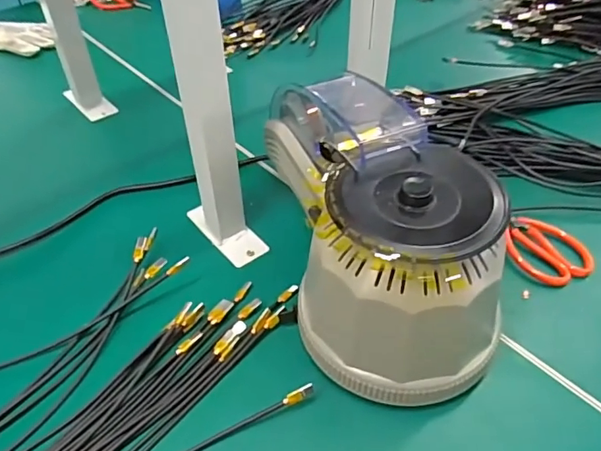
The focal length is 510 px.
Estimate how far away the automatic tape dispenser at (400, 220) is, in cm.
38.8
